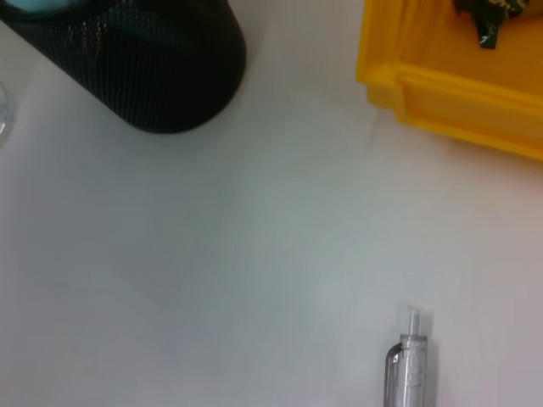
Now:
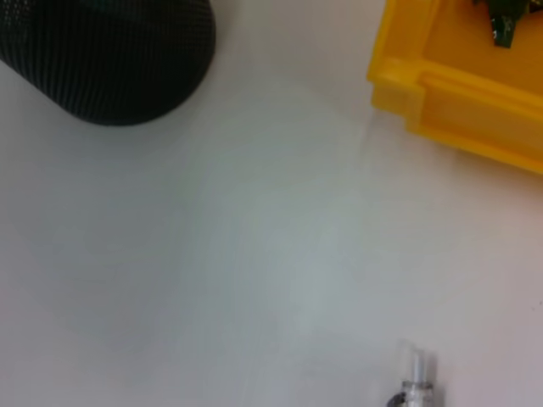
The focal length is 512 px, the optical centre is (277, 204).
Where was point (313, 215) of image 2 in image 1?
[328, 199]
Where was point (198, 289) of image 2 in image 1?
[235, 263]
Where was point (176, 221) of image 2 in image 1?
[216, 209]
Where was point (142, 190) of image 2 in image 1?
[189, 184]
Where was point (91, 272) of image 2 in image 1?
[149, 252]
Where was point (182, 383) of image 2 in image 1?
[223, 339]
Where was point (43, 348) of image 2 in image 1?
[113, 313]
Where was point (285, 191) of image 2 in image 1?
[305, 180]
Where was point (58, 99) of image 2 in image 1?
[121, 113]
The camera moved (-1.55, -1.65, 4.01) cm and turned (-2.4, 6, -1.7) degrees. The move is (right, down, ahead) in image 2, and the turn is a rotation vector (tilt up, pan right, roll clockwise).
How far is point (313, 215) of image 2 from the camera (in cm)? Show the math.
Match in image 1: (328, 199)
Lens distortion: small
With the camera's turn undone = (328, 199) rotated by (2.4, -6, 1.7) degrees = (275, 178)
Shift in x = 275 − 313 = -38 px
Pixels from centre = 275 − 277 = -2 px
Depth = (focal length × move right − pixels from centre × move ahead) ÷ shift = (512 × (-1.55) − (-2) × 4.01) ÷ (-38) = (-793.6 − (-8.02)) ÷ (-38) = -785.58 ÷ (-38) = 20.7 cm
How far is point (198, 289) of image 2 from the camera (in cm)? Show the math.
Match in image 1: (235, 263)
Lens distortion: small
With the camera's turn undone = (235, 263) rotated by (2.4, -6, 1.7) degrees = (179, 240)
Shift in y = 240 − 289 = -49 px
Pixels from centre = 240 − 204 = 36 px
Depth = (focal length × move down − pixels from centre × move ahead) ÷ shift = (512 × (-1.65) − 36 × 4.01) ÷ (-49) = (-844.8 − 144.36) ÷ (-49) = -989.16 ÷ (-49) = 20.2 cm
